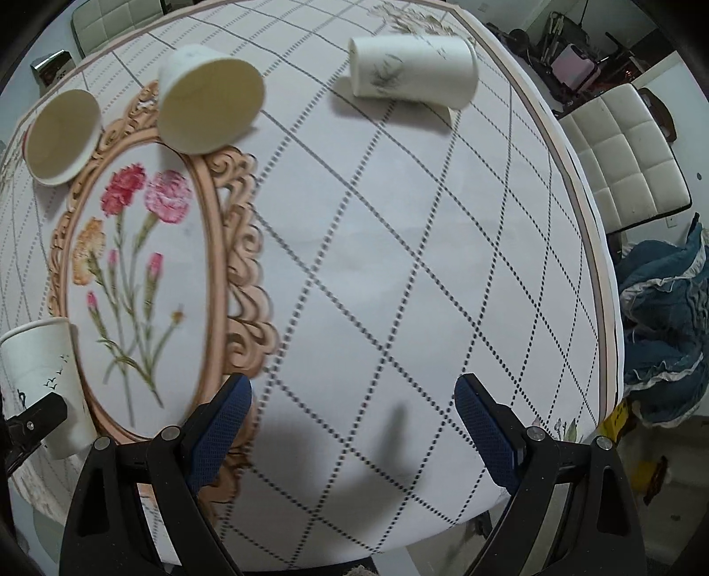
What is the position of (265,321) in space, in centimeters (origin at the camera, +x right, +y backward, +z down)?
(-5.1, -15.5, 1.2)

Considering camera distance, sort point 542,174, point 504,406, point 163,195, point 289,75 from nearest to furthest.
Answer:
point 504,406 → point 163,195 → point 289,75 → point 542,174

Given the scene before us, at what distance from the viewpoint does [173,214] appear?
0.492ft

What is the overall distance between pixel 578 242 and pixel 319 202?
0.26 metres

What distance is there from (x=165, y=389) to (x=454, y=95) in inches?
11.56

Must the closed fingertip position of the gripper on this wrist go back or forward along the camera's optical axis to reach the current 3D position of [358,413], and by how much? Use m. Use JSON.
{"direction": "forward", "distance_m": 0.029}

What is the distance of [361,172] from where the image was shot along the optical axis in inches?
6.81

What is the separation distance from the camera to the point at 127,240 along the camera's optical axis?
0.14 metres

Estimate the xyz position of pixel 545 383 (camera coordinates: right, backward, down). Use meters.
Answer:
(0.166, -0.184, 0.071)

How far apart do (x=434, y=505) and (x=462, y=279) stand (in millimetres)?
173

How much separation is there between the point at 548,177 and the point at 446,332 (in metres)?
0.21

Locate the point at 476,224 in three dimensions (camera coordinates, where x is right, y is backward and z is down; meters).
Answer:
(0.092, -0.184, -0.057)

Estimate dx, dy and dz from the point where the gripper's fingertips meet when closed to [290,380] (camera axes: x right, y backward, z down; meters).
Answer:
(-0.038, -0.025, 0.011)

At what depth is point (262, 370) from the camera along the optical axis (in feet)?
0.50

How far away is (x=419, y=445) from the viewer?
0.16 metres

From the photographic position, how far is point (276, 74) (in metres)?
0.17

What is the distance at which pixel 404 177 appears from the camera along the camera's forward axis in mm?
178

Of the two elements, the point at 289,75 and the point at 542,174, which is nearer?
the point at 289,75

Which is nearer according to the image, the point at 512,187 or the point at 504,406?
the point at 504,406

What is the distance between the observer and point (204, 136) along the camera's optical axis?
0.14 metres

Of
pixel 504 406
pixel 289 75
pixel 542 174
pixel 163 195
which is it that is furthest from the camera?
pixel 542 174

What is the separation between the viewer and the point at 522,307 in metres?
0.18

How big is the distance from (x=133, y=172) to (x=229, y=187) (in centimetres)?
9.6

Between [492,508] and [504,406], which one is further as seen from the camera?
[492,508]

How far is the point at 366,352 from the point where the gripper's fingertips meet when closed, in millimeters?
35

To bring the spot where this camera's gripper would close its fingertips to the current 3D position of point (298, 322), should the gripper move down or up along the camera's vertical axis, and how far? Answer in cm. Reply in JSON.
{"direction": "up", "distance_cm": 2.4}

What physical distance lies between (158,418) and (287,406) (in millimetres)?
93
